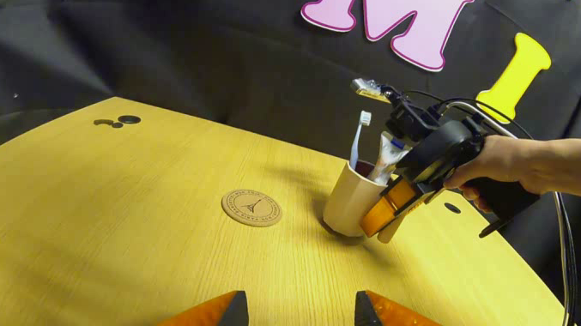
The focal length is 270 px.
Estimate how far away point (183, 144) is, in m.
0.483
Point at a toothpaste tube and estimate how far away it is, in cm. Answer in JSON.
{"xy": [388, 156], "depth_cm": 34.7}
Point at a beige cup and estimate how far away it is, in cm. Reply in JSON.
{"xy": [349, 202], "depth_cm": 36.8}
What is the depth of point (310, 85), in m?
0.579
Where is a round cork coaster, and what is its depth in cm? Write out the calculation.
Position in the image: (251, 208)
Edge pixels: (221, 198), (280, 217)
Size in the image = √((280 − 221)² + (217 − 198)²) = 62 px
Real size ≈ 9.2 cm
Depth = focal length × real size ÷ size in the image = 270 × 9.2 ÷ 62 = 40.1 cm
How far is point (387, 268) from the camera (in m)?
0.360
